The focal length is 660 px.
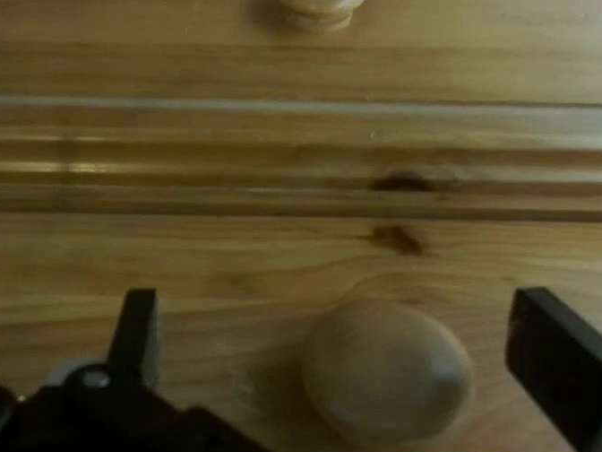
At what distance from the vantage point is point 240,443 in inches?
3.56

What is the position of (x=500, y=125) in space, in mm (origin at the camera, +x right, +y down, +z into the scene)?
(79, -40, 277)

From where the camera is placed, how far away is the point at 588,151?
0.26 metres

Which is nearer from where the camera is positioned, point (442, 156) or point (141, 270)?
point (141, 270)

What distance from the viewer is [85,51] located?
29.6 centimetres

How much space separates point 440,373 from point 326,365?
31mm

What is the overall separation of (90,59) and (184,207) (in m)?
0.10

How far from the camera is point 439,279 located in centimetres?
23.0

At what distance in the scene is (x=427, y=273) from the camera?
23.1 centimetres

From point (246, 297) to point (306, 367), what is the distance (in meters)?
0.04

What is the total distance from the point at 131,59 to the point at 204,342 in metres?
0.15

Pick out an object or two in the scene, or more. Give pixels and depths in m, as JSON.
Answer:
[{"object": "knob", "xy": [387, 371], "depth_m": 0.187}]

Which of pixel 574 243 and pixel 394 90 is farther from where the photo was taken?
pixel 394 90

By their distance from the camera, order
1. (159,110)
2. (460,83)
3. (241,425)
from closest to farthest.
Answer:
(241,425), (159,110), (460,83)

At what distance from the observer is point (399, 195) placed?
253mm

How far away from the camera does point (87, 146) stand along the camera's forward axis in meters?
0.24

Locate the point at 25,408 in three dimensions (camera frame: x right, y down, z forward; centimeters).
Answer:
(-4.8, 3.2, 10.8)

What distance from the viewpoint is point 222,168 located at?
246mm
